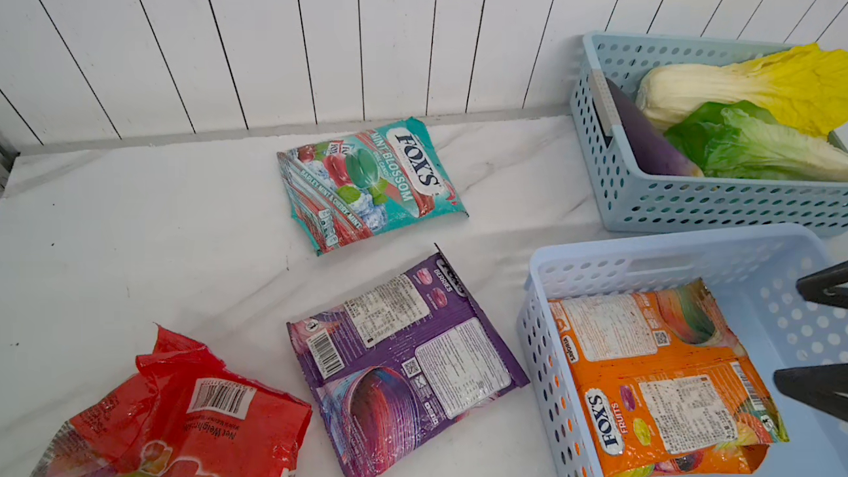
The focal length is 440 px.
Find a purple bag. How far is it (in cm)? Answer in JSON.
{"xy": [403, 357], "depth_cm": 34.1}
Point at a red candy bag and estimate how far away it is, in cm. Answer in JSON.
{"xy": [189, 442], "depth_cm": 27.4}
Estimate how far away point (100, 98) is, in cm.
43.9
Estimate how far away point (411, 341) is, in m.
0.348
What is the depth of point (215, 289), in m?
0.383
